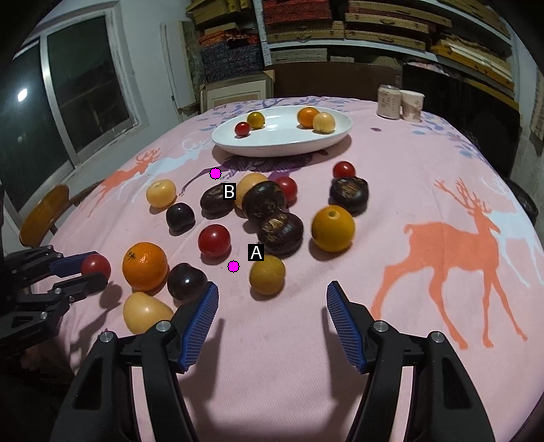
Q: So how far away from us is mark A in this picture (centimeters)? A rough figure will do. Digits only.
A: 18
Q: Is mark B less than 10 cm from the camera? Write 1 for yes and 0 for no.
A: 0
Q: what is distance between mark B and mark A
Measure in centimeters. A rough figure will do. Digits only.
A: 18
